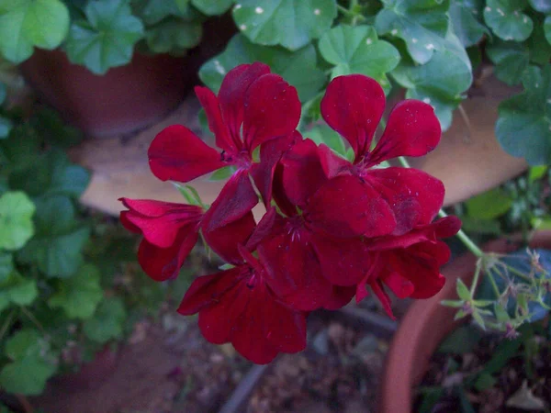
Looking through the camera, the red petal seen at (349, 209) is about 8.8 inches away.
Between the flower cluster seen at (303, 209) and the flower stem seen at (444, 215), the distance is 3.3 inches.
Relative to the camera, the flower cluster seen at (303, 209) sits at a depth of 9.0 inches.
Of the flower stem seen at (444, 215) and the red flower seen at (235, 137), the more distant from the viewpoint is the flower stem.
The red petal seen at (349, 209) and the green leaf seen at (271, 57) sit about 4.8 inches from each other.
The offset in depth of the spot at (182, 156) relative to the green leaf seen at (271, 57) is -3.0 inches.
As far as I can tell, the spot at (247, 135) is 9.7 inches from the camera.
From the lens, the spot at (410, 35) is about 12.0 inches away.
